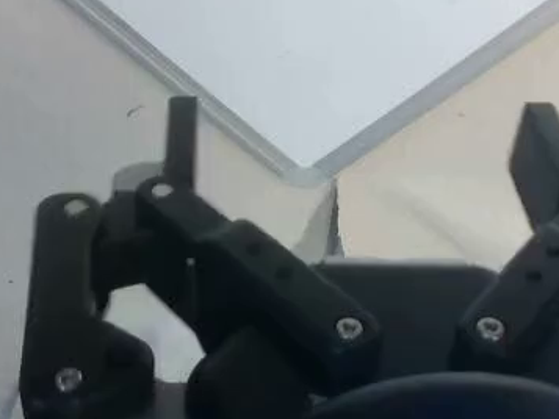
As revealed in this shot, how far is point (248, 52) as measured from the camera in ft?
1.999

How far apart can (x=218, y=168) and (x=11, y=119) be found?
14.3 centimetres

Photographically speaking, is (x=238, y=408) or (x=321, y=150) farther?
(x=321, y=150)

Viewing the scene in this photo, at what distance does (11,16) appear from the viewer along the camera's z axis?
582 millimetres

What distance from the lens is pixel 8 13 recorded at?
0.580 m

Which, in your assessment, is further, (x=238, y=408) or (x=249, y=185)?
(x=249, y=185)

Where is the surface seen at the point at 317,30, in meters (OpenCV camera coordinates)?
(0.023, -0.112, 0.601)

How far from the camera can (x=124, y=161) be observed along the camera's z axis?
2.191 ft

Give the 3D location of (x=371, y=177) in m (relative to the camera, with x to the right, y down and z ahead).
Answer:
(0.066, -0.023, 0.689)

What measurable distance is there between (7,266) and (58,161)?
12.3 cm

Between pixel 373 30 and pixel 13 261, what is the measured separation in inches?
13.17

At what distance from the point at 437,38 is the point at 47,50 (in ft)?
0.806

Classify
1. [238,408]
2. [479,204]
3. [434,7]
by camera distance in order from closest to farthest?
1. [238,408]
2. [434,7]
3. [479,204]

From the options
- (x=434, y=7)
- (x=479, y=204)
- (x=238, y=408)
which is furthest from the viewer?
(x=479, y=204)

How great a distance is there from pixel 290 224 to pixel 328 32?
0.161 meters

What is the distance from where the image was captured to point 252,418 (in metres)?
0.130

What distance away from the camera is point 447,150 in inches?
26.62

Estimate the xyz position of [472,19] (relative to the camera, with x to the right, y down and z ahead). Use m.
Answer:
(0.119, -0.118, 0.604)

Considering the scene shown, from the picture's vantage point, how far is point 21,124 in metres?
0.640

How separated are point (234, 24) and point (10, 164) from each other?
0.195 metres

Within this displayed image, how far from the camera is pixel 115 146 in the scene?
2.157 feet

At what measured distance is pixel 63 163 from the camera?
2.188ft

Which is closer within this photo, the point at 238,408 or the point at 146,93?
the point at 238,408
